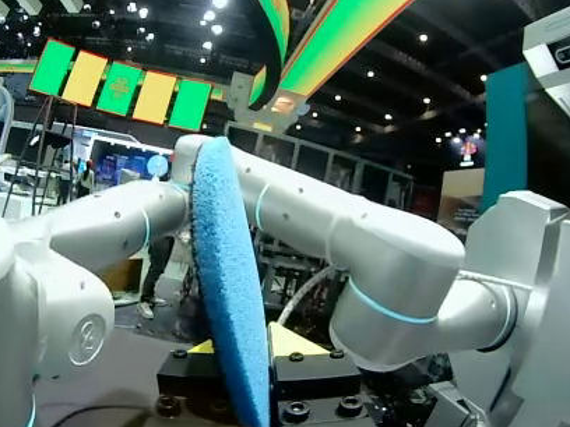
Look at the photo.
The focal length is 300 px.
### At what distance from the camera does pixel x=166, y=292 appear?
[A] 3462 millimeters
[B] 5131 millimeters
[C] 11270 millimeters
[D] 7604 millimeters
[A] 3462 millimeters

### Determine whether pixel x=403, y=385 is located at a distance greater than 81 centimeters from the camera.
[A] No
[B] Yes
[B] Yes

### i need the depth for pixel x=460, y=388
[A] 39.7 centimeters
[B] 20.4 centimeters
[A] 39.7 centimeters

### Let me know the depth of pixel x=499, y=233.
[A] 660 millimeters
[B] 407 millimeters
[B] 407 millimeters

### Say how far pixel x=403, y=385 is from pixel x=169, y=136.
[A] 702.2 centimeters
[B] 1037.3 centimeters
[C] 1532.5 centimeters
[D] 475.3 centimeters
[A] 702.2 centimeters

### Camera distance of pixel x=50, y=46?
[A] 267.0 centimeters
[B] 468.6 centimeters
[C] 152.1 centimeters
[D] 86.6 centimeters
[B] 468.6 centimeters

